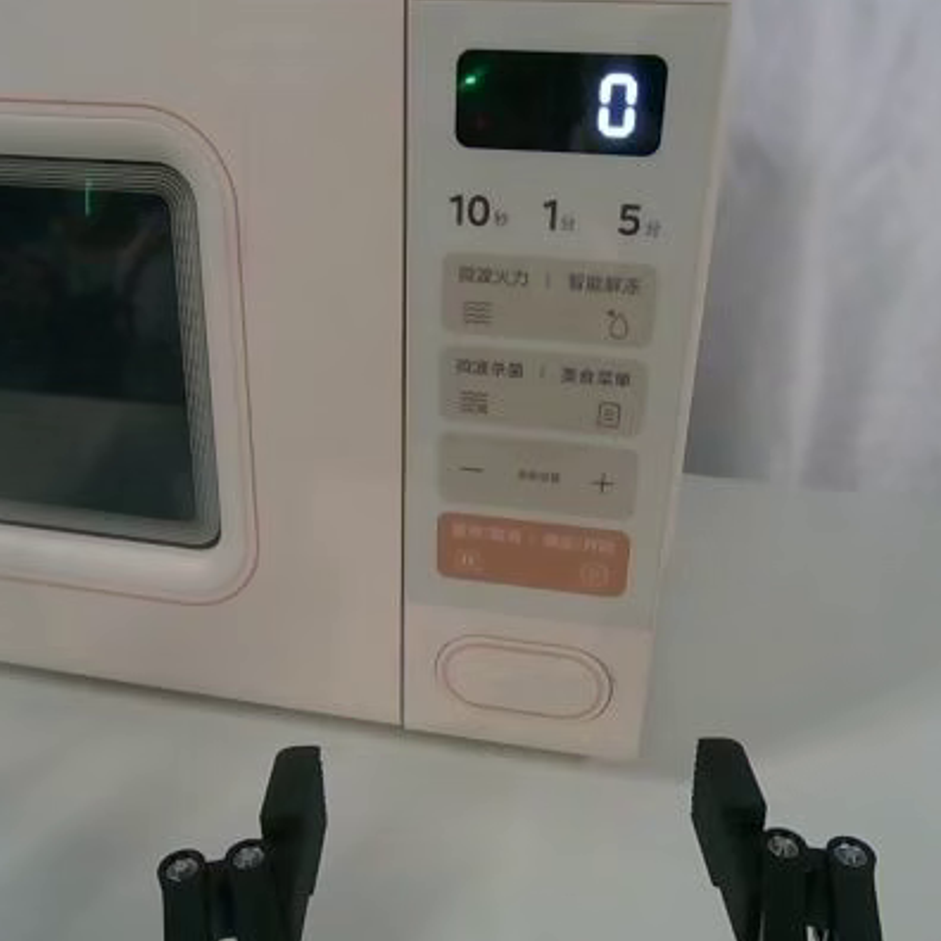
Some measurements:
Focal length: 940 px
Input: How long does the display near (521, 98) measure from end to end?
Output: 2.1in
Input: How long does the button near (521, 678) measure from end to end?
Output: 2.2in
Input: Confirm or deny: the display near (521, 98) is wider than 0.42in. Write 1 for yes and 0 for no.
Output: 1
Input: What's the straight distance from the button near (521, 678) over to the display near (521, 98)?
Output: 6.9in
